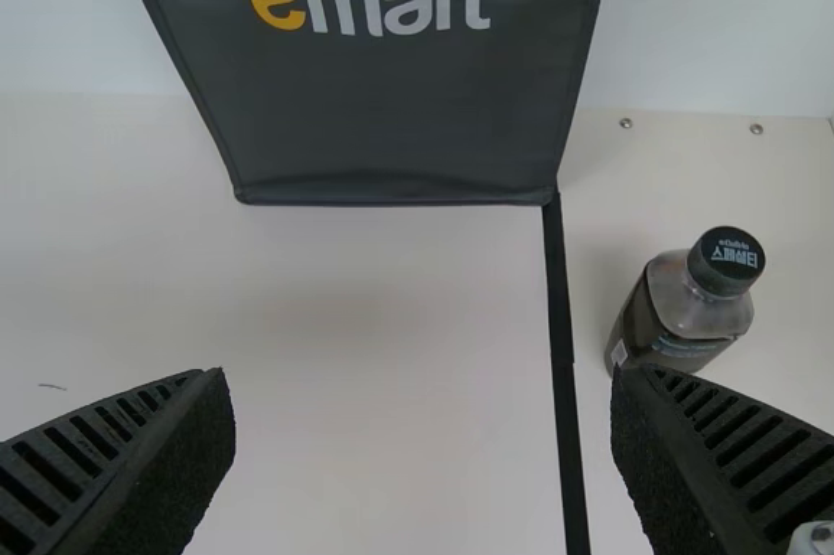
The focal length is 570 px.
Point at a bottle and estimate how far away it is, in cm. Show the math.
Position in the image: (681, 307)
Edges: (636, 283), (741, 335)
Size in the image = sqrt((741 - 636)^2 + (335 - 283)^2) = 117 px
Actual size: about 7.3 cm
Distance from the camera = focal length * actual size / size in the image = 570 * 7.3 / 117 = 35.6 cm
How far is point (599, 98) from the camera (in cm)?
59.0
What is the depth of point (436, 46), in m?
0.37
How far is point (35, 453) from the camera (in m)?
0.08
